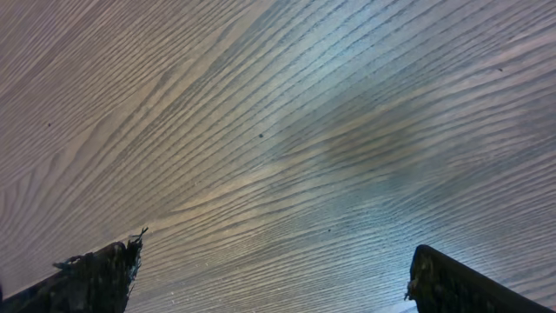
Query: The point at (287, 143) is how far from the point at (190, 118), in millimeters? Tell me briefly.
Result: The straight-line distance between the point at (190, 118) and the point at (287, 143) is 96 millimeters.
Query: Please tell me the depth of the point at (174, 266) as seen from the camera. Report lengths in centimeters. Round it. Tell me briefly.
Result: Looking through the camera, the point at (174, 266) is about 31 centimeters away.
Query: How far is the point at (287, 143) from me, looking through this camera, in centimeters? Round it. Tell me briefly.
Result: Seen from the camera, the point at (287, 143) lies at a depth of 25 centimeters.
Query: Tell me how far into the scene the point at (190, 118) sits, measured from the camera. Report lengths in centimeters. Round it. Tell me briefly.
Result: From the viewpoint of this photo, the point at (190, 118) is 27 centimeters away.
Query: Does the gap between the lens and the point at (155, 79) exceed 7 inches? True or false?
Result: True.
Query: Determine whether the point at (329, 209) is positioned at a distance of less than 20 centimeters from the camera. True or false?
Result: False.
